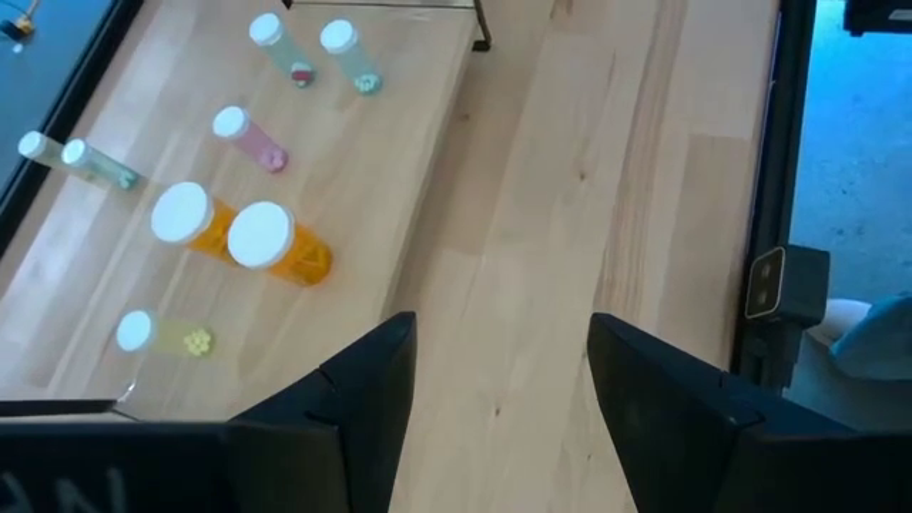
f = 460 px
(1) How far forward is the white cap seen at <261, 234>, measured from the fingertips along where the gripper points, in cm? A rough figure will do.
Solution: 19 cm
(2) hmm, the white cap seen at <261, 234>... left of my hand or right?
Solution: left
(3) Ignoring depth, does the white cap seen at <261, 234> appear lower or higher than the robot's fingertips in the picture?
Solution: higher
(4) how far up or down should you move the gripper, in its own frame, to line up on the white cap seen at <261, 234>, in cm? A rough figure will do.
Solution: down by 3 cm
